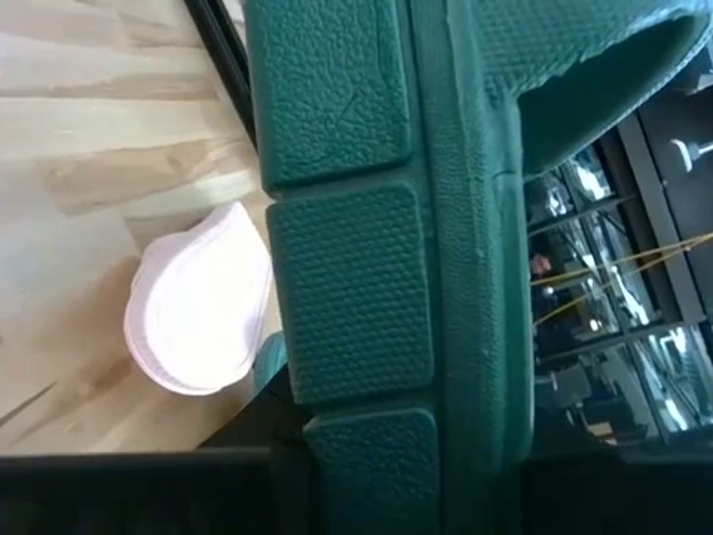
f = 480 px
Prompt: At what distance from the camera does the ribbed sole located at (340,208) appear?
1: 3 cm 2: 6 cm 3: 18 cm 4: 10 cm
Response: 2

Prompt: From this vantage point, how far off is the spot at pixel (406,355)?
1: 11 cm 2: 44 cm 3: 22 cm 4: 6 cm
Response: 4

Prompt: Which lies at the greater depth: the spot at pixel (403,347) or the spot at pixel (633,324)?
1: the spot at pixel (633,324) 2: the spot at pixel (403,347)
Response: 1

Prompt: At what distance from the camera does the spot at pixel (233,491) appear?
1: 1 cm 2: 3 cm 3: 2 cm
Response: 2

